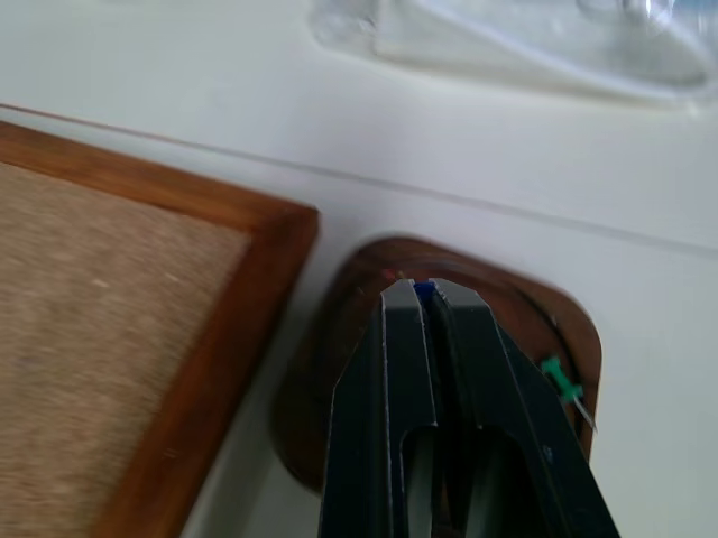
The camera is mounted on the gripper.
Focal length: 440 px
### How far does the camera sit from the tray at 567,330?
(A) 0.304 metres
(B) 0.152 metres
B

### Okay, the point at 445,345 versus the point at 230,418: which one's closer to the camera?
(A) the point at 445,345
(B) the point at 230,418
A

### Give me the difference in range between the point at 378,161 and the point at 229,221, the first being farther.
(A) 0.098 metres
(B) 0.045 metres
B

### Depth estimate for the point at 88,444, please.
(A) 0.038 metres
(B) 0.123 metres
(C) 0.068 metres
B

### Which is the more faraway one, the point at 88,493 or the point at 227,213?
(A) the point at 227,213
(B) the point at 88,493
A

